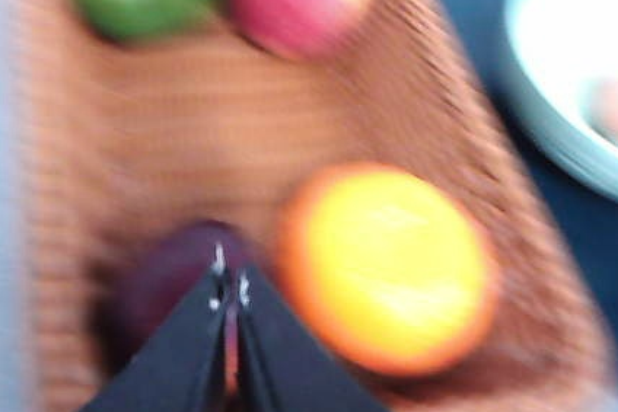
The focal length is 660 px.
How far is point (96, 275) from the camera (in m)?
0.260
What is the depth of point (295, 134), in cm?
34.0
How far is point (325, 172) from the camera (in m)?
0.330
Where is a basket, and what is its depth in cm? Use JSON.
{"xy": [149, 139], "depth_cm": 32.6}
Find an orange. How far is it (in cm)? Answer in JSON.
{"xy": [385, 265], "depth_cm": 23.9}
